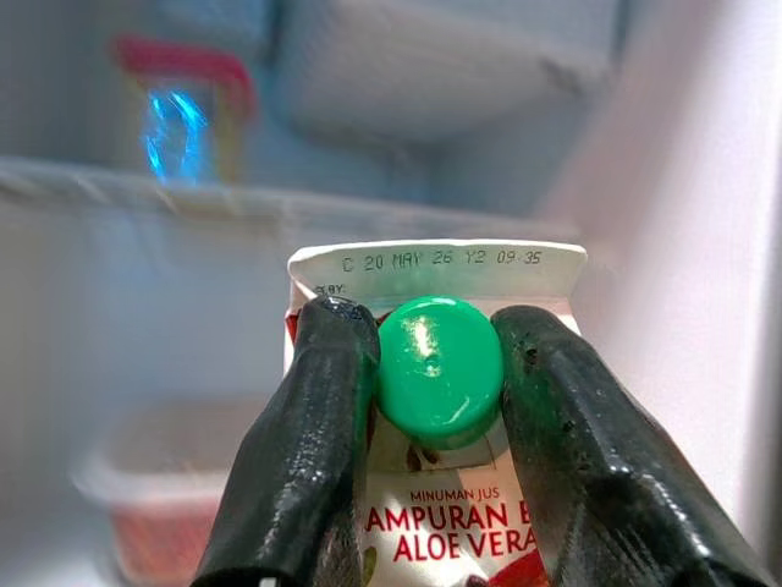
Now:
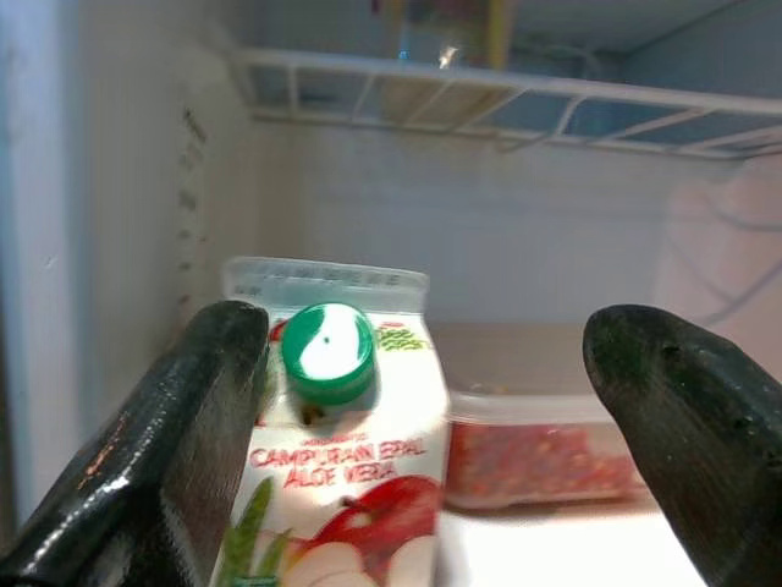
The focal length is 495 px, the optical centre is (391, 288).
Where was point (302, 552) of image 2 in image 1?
out of view
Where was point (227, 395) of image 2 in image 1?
on the gripper
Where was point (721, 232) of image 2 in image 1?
hidden
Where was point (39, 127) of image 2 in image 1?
out of view
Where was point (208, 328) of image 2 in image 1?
on the gripper
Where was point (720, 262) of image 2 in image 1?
hidden
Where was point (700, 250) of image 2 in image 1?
hidden
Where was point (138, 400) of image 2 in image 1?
on the gripper
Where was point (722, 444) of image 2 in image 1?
on the gripper
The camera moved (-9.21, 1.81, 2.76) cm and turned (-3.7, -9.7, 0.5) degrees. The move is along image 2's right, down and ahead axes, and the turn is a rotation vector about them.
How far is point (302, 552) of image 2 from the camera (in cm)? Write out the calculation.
Match in image 1: out of view, so can't triangulate
Estimated depth ≈ 12.5 cm
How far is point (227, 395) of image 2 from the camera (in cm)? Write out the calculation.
Match in image 1: it moves with the camera, so can't triangulate
Estimated depth ≈ 7.4 cm
